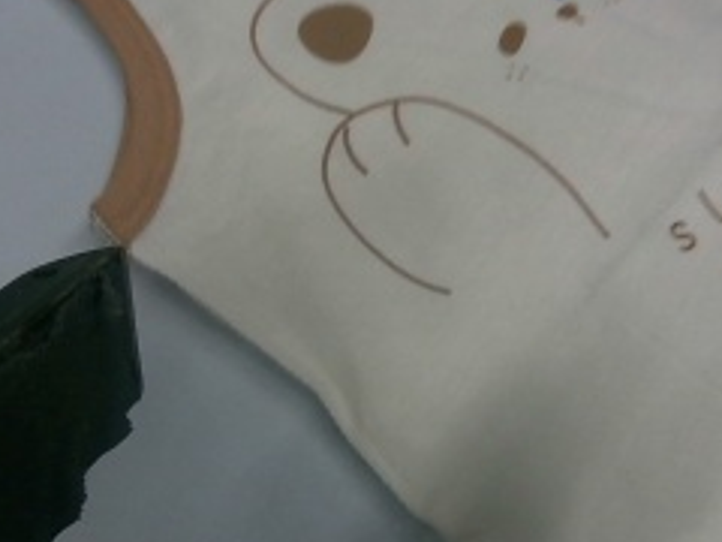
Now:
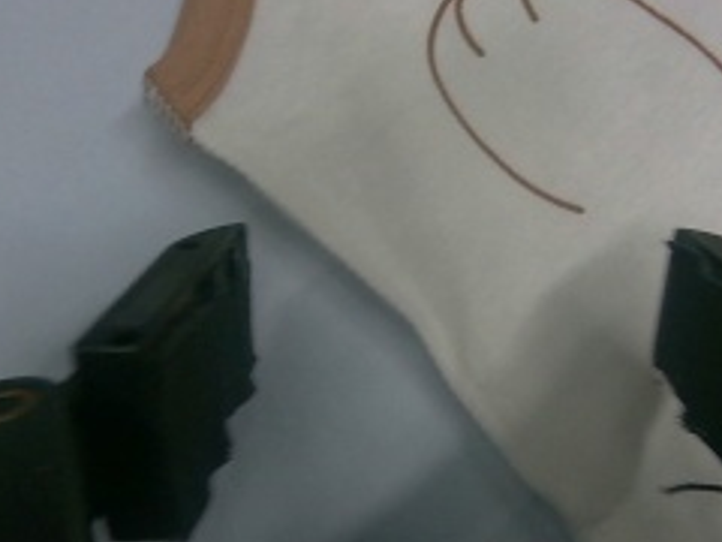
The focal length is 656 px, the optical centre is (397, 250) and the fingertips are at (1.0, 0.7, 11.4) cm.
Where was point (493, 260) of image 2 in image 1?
[380, 337]
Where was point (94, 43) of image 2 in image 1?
[46, 184]
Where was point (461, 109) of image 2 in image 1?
[350, 218]
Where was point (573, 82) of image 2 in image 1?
[439, 191]
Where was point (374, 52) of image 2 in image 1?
[278, 176]
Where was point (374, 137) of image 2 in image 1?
[280, 244]
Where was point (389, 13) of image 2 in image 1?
[290, 144]
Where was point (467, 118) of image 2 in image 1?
[355, 224]
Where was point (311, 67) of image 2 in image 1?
[227, 191]
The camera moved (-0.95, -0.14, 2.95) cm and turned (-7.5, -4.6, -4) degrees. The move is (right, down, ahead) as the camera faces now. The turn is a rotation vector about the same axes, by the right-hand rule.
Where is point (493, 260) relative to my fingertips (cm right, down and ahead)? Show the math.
In image 1: (380, 337)
Lens distortion: small
With the camera's turn undone = (380, 337) rotated by (7.5, 4.6, 4) degrees = (430, 251)
Shift in x = 430 − 493 = -63 px
Pixels from centre = 430 − 397 = 33 px
Depth = (focal length × move right − pixels from centre × move ahead) / shift = (656 × (-0.95) − 33 × 2.95) / (-63) = (-623.2 − 97.35) / (-63) = -720.55 / (-63) = 11.4 cm
Right of the camera = (x − centre x) × depth / focal length = (493 − 397) × 11.4 / 656 = 1.7 cm
Down from the camera = (y − centre y) × depth / focal length = (260 − 250) × 11.4 / 656 = 0.2 cm
From the fingertips = (right, down, depth) − fingertips = (1.7, 0.2, 11.4) − (1.0, 0.7, 11.4) = (0.7, -0.5, 0.0) cm
Between the fingers? yes
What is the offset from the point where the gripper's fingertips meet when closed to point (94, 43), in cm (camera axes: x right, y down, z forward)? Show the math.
In image 1: (46, 184)
Lens distortion: small
With the camera's turn undone = (46, 184) rotated by (7.5, 4.6, 4) degrees = (112, 77)
Shift in y = 77 − 43 = 34 px
Pixels from centre = 77 − 250 = -173 px
Depth = (focal length × move down − pixels from centre × move ahead) / shift = (656 × (-0.14) − (-173) × 2.95) / 34 = (-91.84 − (-510.35)) / 34 = 418.51 / 34 = 12.3 cm
Right of the camera = (x − centre x) × depth / focal length = (94 − 397) × 12.3 / 656 = -5.7 cm
Down from the camera = (y − centre y) × depth / focal length = (43 − 250) × 12.3 / 656 = -3.9 cm
From the fingertips = (right, down, depth) − fingertips = (-5.7, -3.9, 12.3) − (1.0, 0.7, 11.4) = (-6.7, -4.6, 0.9) cm
Between the fingers? no
